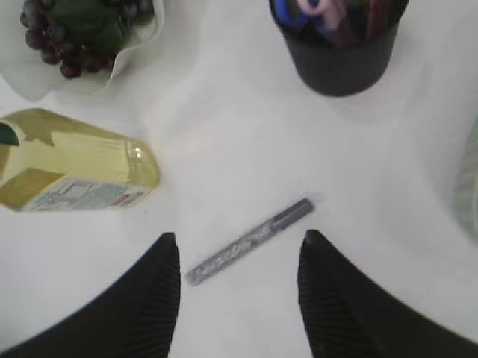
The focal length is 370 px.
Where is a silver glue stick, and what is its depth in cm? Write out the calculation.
Pixel: (251, 241)
Edge pixels: (187, 282), (311, 201)
Apparent size = √((311 − 187)² + (282 − 201)²) = 148 px
Real size ≈ 12.9 cm
Distance = focal length × real size ÷ apparent size = 370 × 12.9 ÷ 148 = 32.2 cm
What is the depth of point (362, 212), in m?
0.29
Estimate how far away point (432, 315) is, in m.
0.27
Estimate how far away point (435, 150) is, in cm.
28.5
